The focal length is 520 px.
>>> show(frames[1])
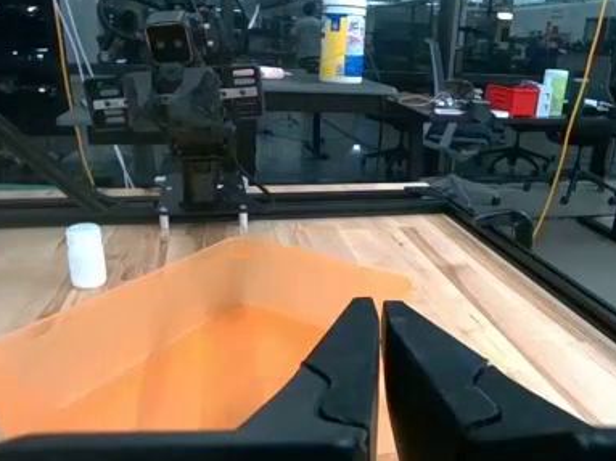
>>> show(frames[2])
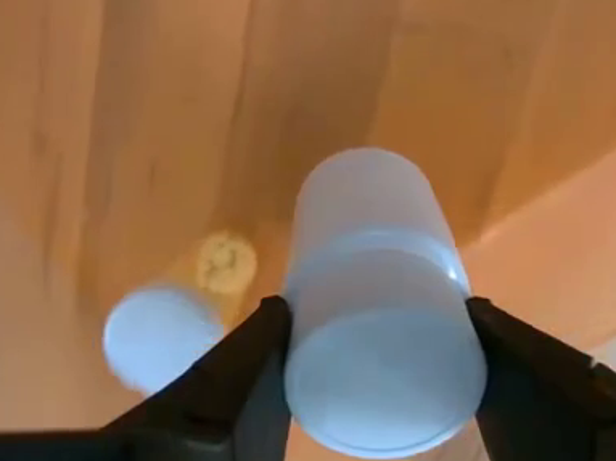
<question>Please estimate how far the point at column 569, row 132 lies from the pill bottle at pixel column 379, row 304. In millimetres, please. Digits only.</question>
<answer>105</answer>
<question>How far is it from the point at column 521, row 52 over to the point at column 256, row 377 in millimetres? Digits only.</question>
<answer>124</answer>
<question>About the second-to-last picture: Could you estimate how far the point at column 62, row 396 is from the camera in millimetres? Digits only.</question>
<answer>356</answer>
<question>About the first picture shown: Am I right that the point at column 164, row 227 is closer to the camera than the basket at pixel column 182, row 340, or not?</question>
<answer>no</answer>
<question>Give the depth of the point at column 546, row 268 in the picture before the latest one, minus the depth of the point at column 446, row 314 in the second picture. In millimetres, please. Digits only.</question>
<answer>490</answer>
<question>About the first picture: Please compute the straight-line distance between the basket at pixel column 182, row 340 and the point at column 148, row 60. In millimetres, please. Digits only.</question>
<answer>294</answer>
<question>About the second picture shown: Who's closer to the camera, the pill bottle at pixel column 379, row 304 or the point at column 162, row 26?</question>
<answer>pill bottle at pixel column 379, row 304</answer>
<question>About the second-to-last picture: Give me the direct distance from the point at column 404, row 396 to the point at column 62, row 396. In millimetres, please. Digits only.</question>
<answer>338</answer>
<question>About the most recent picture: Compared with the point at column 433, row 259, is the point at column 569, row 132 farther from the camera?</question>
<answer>yes</answer>
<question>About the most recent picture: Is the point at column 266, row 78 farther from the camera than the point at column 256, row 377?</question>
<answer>yes</answer>
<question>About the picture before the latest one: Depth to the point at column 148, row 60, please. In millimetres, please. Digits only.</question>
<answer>547</answer>
